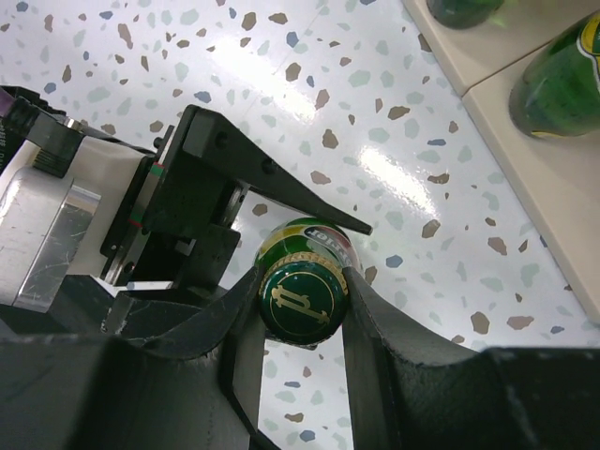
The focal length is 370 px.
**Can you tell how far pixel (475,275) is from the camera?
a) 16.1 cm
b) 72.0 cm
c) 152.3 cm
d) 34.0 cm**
d) 34.0 cm

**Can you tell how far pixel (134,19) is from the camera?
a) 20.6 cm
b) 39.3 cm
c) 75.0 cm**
b) 39.3 cm

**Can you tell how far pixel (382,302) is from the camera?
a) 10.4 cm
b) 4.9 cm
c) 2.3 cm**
a) 10.4 cm

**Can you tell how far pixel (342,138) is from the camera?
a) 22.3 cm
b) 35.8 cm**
b) 35.8 cm

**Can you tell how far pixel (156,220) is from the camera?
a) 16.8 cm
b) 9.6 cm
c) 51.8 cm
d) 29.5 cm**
a) 16.8 cm

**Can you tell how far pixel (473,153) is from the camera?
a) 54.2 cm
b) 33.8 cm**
b) 33.8 cm

